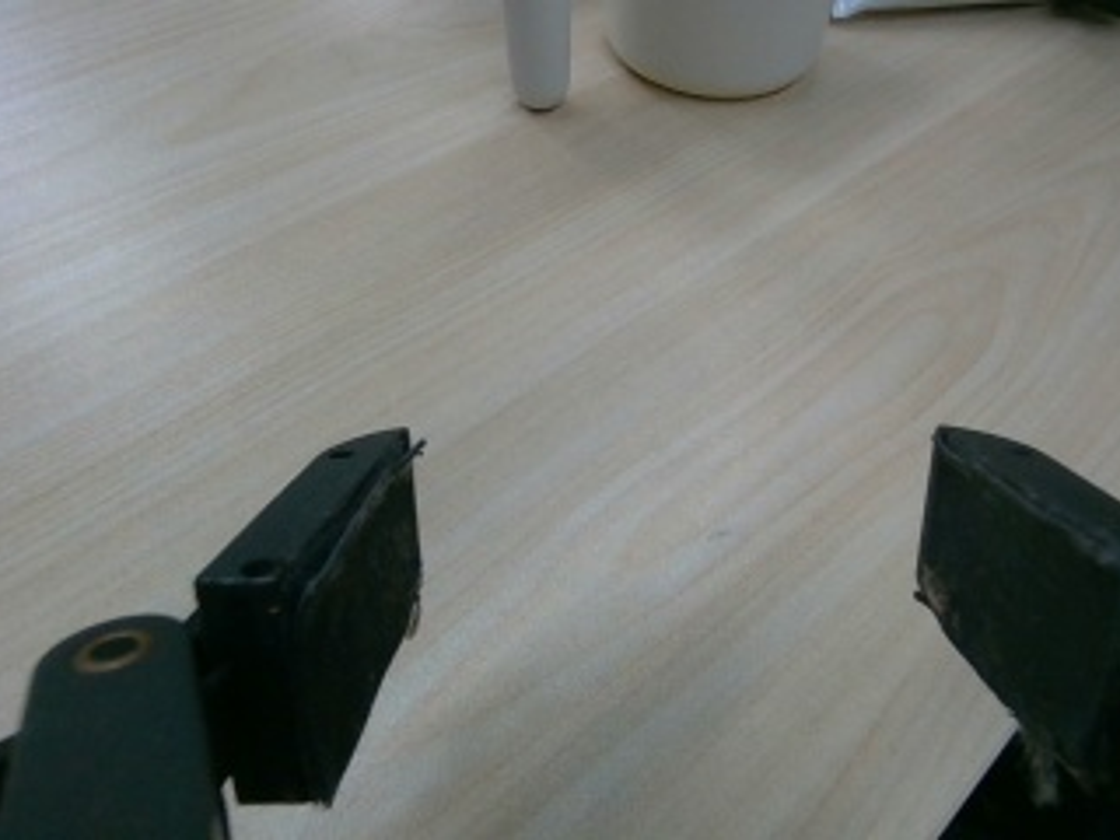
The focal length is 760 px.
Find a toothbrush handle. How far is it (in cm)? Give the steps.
Position in the image: (540, 54)
Edge pixels: (509, 56), (568, 56)
Apparent size = 568 − 509 = 59 px
True size ≈ 1.7 cm
Depth = focal length × true size / apparent size = 760 × 1.7 / 59 = 21.9 cm
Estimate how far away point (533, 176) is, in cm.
20.9
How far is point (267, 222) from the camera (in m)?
0.19
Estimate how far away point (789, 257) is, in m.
0.20
